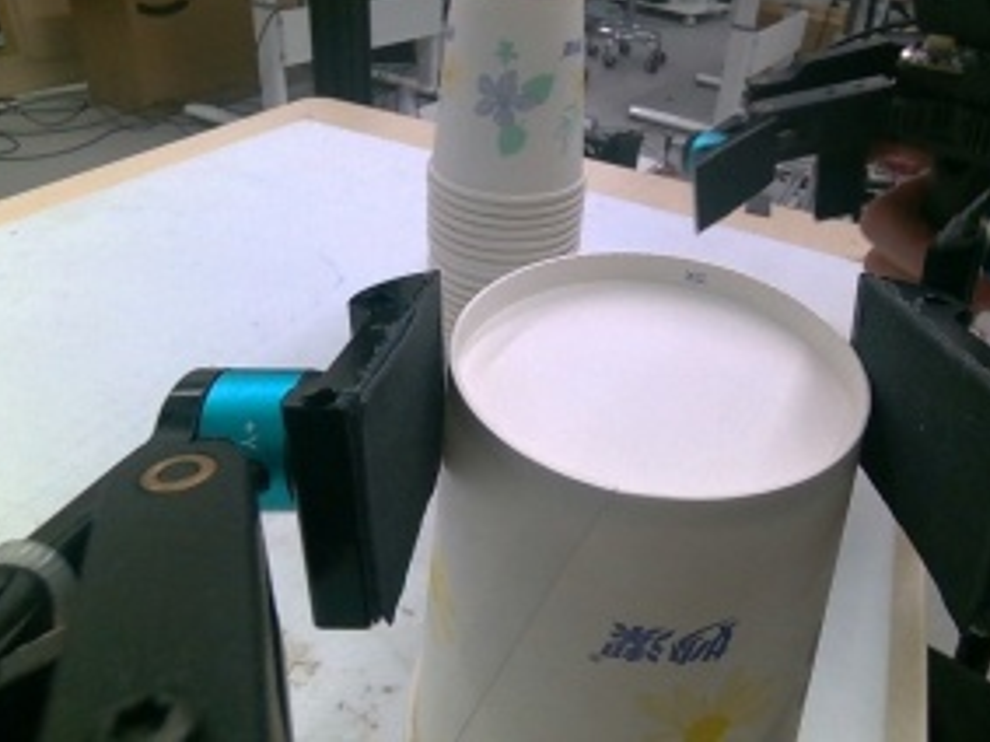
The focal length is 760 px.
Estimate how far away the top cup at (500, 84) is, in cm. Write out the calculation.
Physical size: about 5.7 cm
Endpoints: (442, 84), (582, 84)
Size in the image = 582 - 442 = 140 px
Depth = focal length * physical size / size in the image = 760 * 5.7 / 140 = 30.9 cm
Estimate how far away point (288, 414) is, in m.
0.070
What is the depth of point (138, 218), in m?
0.464
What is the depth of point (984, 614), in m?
0.071
